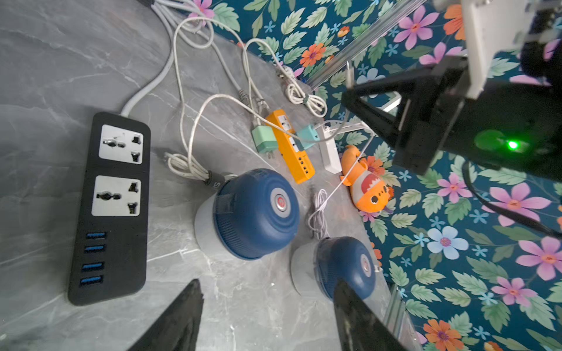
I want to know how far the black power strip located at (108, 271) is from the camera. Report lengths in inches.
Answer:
~6.1 in
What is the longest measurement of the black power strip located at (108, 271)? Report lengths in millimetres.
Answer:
~157 mm
